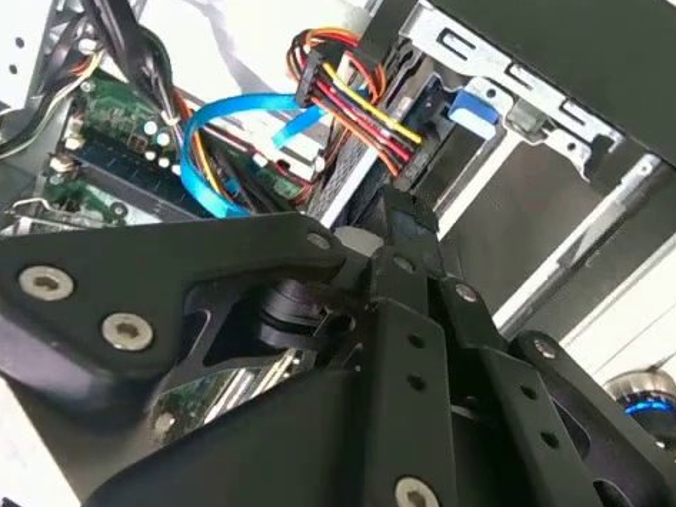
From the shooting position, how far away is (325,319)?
10.9cm

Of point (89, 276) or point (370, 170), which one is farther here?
point (370, 170)

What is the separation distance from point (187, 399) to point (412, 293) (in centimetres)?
40.9

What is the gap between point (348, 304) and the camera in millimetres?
110

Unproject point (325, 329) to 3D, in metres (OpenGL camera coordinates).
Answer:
(-0.002, -0.015, -0.109)

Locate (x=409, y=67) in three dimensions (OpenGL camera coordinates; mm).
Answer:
(30, 79, -239)

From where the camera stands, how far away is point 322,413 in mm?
78

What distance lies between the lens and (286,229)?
110mm

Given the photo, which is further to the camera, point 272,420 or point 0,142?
point 0,142

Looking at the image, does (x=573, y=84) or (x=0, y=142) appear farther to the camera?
(x=0, y=142)

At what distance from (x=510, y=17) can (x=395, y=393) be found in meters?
0.129

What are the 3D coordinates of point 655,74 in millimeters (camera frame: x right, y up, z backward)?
(96, 54, -167)

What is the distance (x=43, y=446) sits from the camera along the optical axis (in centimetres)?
6.5

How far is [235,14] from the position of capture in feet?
1.093

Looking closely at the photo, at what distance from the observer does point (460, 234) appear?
361 mm

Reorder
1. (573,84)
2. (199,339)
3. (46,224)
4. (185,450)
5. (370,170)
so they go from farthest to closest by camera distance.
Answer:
(46,224)
(370,170)
(573,84)
(199,339)
(185,450)

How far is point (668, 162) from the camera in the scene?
0.181 meters

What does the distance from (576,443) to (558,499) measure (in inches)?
1.38

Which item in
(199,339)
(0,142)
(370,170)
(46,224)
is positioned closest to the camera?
(199,339)

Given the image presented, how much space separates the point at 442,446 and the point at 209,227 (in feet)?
0.175

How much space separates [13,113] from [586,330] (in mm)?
438

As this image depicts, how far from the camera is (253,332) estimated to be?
0.107 metres

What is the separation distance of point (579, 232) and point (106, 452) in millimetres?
182
